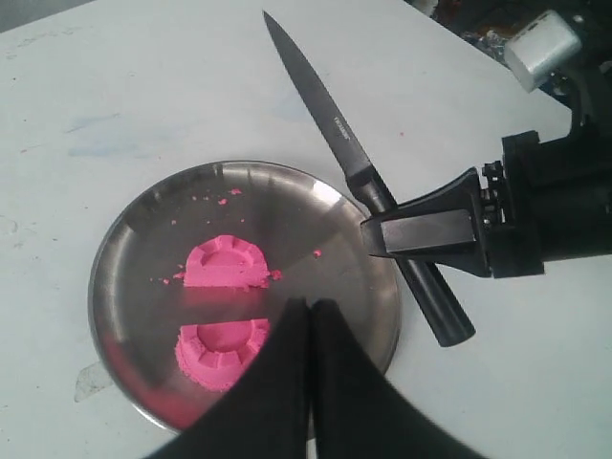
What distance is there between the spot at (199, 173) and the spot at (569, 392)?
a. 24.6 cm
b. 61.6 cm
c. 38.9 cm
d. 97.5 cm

c

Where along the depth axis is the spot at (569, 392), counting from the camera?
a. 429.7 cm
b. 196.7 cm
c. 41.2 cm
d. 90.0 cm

c

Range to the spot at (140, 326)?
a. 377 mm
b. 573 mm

a

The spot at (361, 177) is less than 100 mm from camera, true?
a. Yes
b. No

b

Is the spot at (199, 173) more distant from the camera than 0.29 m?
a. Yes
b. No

a

